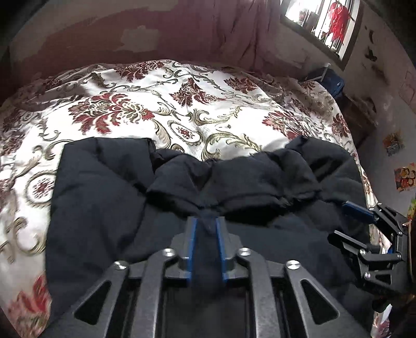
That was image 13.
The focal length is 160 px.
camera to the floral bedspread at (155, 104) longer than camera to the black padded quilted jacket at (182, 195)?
Yes
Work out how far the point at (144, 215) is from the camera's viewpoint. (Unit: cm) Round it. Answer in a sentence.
The distance from the camera to the point at (144, 215) is 13 centimetres.
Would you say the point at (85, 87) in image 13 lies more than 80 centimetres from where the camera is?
No
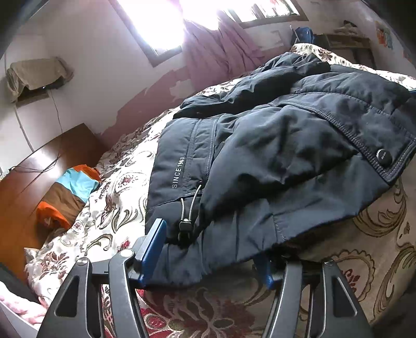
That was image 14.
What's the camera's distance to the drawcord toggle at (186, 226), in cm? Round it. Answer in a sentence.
The distance between the lens and the drawcord toggle at (186, 226) is 12 centimetres.
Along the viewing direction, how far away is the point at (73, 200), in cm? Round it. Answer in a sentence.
Along the camera's viewing axis, the point at (73, 200) is 58 centimetres out.
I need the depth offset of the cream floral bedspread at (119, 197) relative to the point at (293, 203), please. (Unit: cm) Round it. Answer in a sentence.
The difference in camera distance, the cream floral bedspread at (119, 197) minus the point at (293, 203), is 13 centimetres.
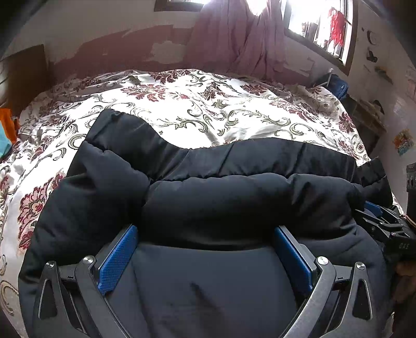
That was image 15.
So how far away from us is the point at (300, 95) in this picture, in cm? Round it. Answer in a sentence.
The z-distance from the camera to the point at (300, 95) is 84 centimetres.
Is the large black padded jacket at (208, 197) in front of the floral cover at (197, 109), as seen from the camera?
Yes
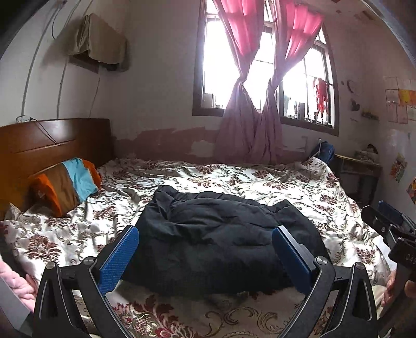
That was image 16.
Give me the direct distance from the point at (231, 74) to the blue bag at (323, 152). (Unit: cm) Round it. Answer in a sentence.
A string stretched from the point at (231, 74) to the blue bag at (323, 152) would measure 119 centimetres.
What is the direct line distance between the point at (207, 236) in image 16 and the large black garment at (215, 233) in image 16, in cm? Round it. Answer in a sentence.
The distance from the point at (207, 236) in image 16 to the large black garment at (215, 233) in image 16 is 2 centimetres.
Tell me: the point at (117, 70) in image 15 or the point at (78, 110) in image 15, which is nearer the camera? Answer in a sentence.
Comparing the point at (117, 70) in image 15 with the point at (78, 110) in image 15, the nearer to the camera is the point at (78, 110) in image 15.
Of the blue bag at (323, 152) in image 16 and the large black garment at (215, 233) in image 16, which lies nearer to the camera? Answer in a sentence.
Of the blue bag at (323, 152) in image 16 and the large black garment at (215, 233) in image 16, the lower depth value goes to the large black garment.
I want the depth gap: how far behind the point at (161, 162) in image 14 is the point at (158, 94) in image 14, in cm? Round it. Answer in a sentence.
The extra depth of the point at (158, 94) in image 14 over the point at (161, 162) in image 14 is 97 centimetres.
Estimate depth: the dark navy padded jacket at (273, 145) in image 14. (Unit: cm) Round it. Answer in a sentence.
The range from the camera to the dark navy padded jacket at (273, 145) in image 14 is 11 centimetres.
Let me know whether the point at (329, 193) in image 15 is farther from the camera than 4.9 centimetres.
Yes
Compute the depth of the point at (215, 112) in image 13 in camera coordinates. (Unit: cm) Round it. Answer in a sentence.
The depth of the point at (215, 112) in image 13 is 35 centimetres.
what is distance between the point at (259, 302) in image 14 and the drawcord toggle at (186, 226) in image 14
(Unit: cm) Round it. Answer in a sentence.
The segment joining the point at (259, 302) in image 14 and the drawcord toggle at (186, 226) in image 14 has a length of 9 centimetres.
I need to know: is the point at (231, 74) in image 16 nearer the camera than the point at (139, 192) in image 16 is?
No
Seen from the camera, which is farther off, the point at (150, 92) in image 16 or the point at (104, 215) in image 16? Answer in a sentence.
Comparing the point at (150, 92) in image 16 with the point at (104, 215) in image 16, the object at greater depth is the point at (150, 92) in image 16.
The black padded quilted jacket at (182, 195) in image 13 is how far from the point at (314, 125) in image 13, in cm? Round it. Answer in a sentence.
Going straight from the point at (314, 125) in image 13 to the black padded quilted jacket at (182, 195) in image 13 covers 80 centimetres.
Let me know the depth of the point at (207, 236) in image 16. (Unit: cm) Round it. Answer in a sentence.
The point at (207, 236) in image 16 is at a depth of 33 centimetres.
